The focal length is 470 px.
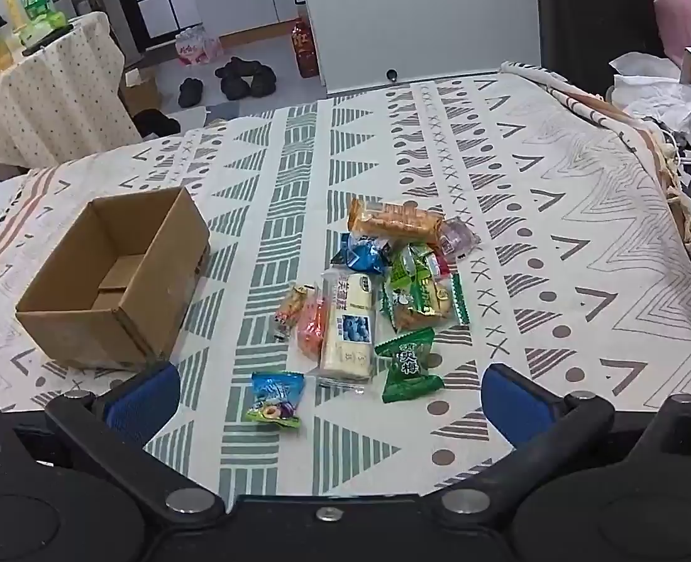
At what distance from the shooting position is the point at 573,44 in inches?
26.77

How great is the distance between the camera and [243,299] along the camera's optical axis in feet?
1.69

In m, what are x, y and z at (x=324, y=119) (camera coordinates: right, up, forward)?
(-0.036, 0.280, 0.784)

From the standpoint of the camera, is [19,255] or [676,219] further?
[19,255]

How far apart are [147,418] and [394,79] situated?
5.983 ft

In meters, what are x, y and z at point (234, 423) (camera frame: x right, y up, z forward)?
(-0.101, -0.132, 0.410)

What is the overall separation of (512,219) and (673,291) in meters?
0.21

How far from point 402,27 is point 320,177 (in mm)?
1274

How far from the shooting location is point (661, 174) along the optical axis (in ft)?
1.63

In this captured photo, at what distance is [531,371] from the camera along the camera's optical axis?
0.39 meters

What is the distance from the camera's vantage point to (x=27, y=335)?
1.736 ft

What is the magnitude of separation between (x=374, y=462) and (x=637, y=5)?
877mm

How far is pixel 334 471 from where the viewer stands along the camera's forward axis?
36.6 centimetres

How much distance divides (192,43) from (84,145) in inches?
70.11

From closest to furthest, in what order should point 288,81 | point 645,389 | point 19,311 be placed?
1. point 645,389
2. point 19,311
3. point 288,81

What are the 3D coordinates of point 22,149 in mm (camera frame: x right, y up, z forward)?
(-806, 317, 936)

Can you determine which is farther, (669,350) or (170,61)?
(170,61)

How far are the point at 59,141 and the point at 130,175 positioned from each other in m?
0.42

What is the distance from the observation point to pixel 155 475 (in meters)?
0.06

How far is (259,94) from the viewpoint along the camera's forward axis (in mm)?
2029

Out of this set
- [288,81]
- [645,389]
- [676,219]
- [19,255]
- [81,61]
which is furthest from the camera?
[288,81]

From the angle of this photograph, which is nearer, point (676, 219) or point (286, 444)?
point (286, 444)

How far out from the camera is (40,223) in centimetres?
75.7
